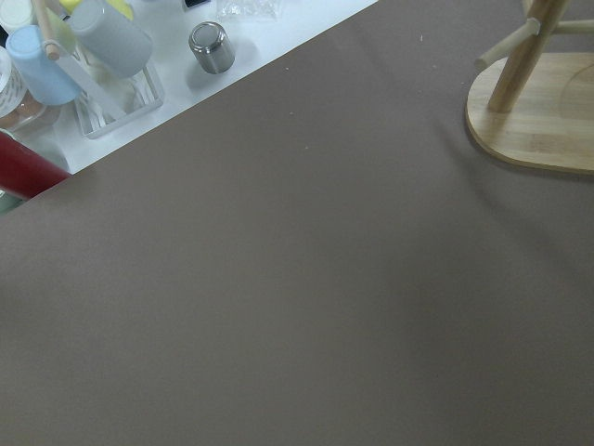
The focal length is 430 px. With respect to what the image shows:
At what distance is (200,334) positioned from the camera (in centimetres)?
45.0

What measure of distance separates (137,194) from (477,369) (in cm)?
40.9

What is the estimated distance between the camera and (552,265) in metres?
0.411

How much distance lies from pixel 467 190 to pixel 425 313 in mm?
135

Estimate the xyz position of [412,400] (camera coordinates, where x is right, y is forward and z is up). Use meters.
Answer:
(0.106, 0.398, -0.162)

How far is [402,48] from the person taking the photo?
0.507 metres

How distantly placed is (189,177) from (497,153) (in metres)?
0.338

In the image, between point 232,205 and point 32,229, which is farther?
point 32,229

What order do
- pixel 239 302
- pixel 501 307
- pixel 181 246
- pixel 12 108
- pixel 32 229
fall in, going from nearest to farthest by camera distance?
1. pixel 501 307
2. pixel 239 302
3. pixel 181 246
4. pixel 32 229
5. pixel 12 108

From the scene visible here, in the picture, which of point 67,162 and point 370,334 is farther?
point 67,162

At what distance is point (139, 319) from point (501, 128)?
43.3cm

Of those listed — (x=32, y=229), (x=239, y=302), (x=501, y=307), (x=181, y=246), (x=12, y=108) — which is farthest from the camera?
(x=12, y=108)

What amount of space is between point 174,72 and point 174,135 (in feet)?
0.665

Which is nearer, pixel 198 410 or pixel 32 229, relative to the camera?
pixel 198 410

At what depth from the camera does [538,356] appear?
1.282 feet

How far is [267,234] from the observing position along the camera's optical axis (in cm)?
46.9

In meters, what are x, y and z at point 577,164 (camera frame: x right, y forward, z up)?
(0.277, 0.426, 0.060)

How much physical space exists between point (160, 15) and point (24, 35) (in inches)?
9.47

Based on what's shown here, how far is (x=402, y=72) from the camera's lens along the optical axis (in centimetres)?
49.9

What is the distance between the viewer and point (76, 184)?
0.531m

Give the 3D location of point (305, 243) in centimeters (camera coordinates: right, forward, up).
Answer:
(0.9, 45.9, -2.0)

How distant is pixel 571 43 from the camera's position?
0.474 metres

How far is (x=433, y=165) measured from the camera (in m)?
0.460
